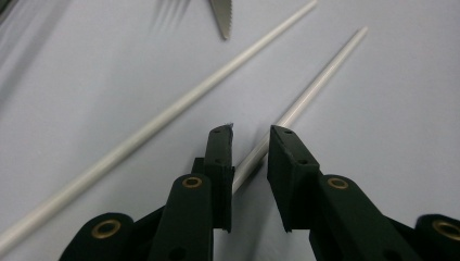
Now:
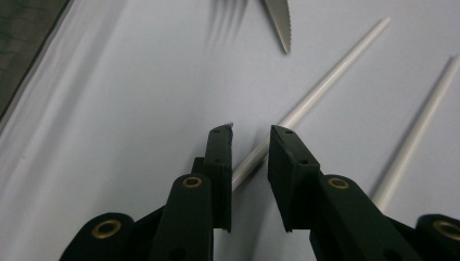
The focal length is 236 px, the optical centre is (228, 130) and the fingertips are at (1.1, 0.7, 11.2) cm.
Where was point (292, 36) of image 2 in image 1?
[232, 23]
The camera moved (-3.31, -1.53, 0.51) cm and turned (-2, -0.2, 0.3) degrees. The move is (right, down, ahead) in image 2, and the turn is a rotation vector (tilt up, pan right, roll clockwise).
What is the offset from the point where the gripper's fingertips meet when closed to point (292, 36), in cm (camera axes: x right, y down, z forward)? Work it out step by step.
Same point in image 1: (232, 23)
Lens distortion: small
Corrected for the turn = (232, 23) rotated by (2, 0.2, -0.3) degrees = (232, 13)
Shift in x = 232 - 292 = -60 px
Pixels from centre = 232 - 228 = 4 px
Depth = (focal length * move right - pixels from centre * move ahead) / shift = (236 * (-3.31) - 4 * 0.51) / (-60) = (-781.16 - 2.04) / (-60) = -783.2 / (-60) = 13.1 cm
Right of the camera = (x - centre x) * depth / focal length = (292 - 228) * 13.1 / 236 = 3.6 cm
Down from the camera = (y - centre y) * depth / focal length = (36 - 130) * 13.1 / 236 = -5.2 cm
Offset = (right, down, depth) - fingertips = (3.6, -5.2, 13.1) - (1.1, 0.7, 11.2) = (2.5, -5.9, 1.9) cm
If I closed now, would that point be between the fingertips? no
